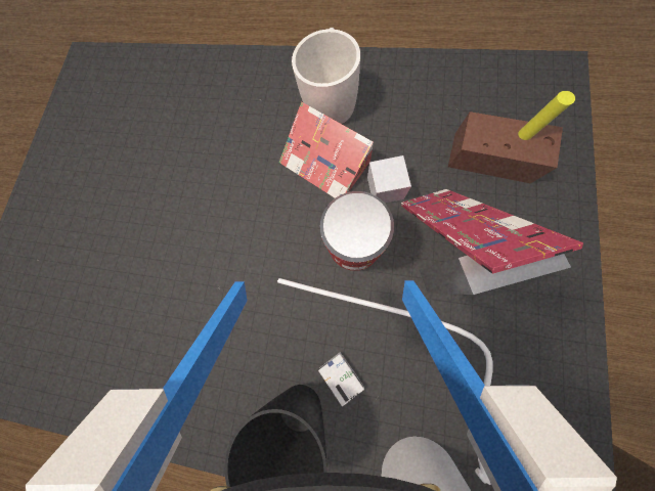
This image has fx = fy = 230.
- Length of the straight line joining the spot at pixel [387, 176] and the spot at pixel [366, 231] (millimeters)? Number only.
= 116
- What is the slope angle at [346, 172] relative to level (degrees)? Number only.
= 32
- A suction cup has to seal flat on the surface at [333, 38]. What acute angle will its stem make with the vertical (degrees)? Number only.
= 89
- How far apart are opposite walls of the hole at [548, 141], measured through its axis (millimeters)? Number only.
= 13
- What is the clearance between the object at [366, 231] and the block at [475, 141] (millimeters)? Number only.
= 145
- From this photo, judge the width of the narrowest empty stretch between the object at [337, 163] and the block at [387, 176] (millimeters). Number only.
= 11
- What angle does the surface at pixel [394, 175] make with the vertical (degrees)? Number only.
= 90
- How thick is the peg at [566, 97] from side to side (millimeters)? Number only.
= 17
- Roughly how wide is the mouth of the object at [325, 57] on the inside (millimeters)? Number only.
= 81
